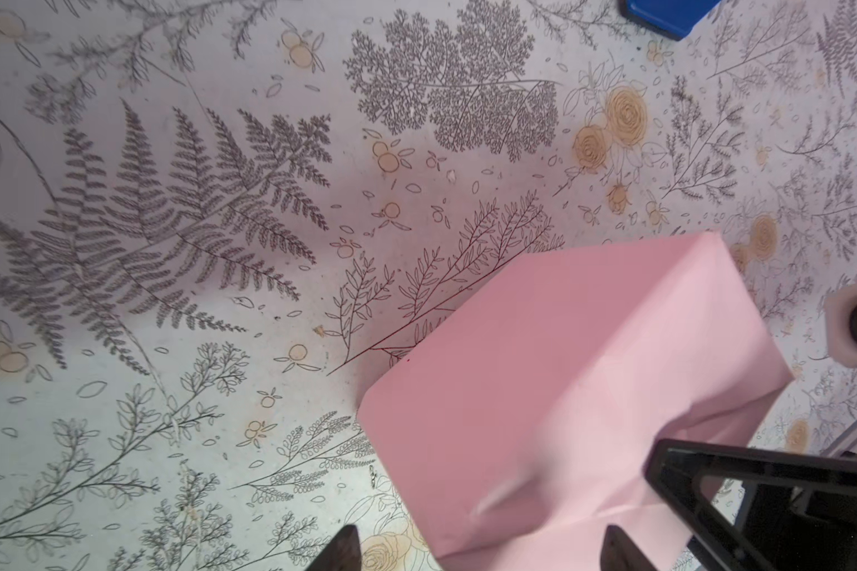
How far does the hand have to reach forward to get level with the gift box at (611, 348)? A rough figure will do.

about 0.03 m

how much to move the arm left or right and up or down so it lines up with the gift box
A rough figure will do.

0.04 m to the right, 0.03 m up

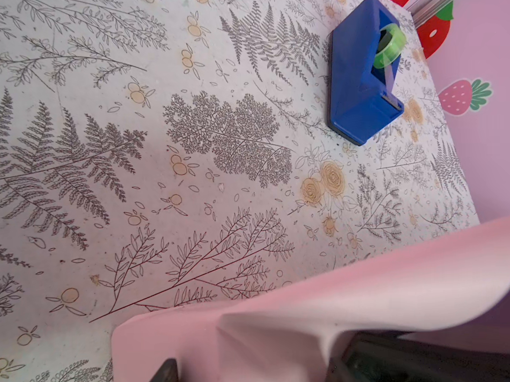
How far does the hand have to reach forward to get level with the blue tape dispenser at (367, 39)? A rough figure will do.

about 0.32 m

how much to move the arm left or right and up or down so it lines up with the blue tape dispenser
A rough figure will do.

0.14 m to the right, 0.10 m up

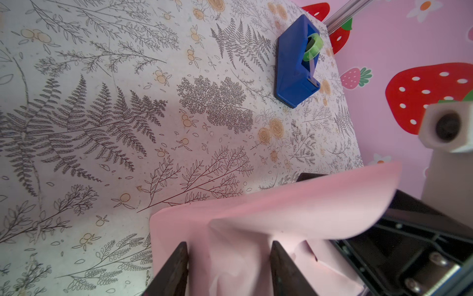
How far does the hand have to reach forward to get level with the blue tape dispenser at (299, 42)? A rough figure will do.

about 0.31 m

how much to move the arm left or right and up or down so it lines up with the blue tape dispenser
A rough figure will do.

0.14 m to the right, 0.13 m up

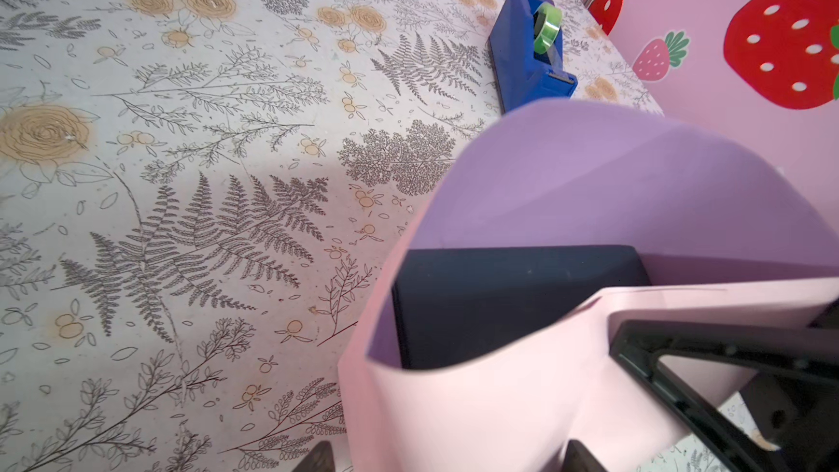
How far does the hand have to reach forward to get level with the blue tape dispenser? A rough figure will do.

about 0.36 m

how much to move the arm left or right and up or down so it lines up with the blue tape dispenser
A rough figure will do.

0.09 m to the right, 0.14 m up

